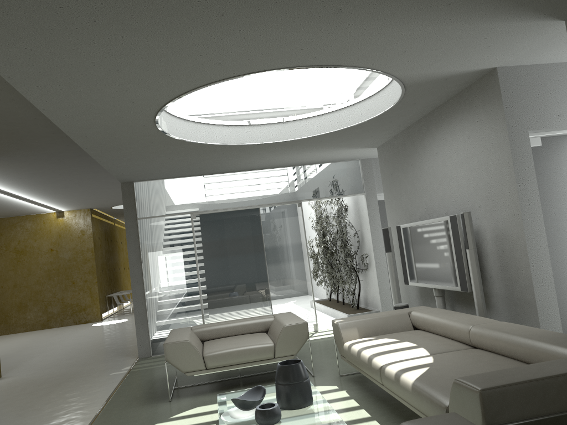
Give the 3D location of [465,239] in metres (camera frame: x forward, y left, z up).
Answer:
(4.53, -1.68, -0.25)

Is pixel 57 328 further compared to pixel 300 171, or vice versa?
pixel 57 328

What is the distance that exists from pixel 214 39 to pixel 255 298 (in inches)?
207

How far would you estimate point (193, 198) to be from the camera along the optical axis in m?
7.78

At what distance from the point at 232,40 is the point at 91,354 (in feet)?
22.9

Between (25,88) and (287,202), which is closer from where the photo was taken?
(25,88)

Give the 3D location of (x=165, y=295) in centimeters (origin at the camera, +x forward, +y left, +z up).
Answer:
(757, 182, -129)

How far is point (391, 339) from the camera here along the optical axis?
4354 millimetres

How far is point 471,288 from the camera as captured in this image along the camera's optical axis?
5203 millimetres

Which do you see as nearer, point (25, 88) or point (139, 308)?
point (25, 88)

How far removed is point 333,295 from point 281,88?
7.01 m

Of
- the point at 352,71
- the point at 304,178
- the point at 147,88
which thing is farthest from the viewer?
the point at 304,178

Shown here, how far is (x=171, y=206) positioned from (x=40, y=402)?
329 cm

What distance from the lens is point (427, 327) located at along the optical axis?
4464 mm

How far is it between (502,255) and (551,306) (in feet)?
2.01

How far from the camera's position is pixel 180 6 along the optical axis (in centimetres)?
265

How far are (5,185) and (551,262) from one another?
946cm

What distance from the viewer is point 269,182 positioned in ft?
26.2

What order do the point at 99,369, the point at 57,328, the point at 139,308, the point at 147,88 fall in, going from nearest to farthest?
1. the point at 147,88
2. the point at 99,369
3. the point at 139,308
4. the point at 57,328

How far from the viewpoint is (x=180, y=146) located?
580 centimetres

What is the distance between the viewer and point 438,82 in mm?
4592

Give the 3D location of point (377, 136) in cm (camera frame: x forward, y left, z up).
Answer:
(666, -127, 103)

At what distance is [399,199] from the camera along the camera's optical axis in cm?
682
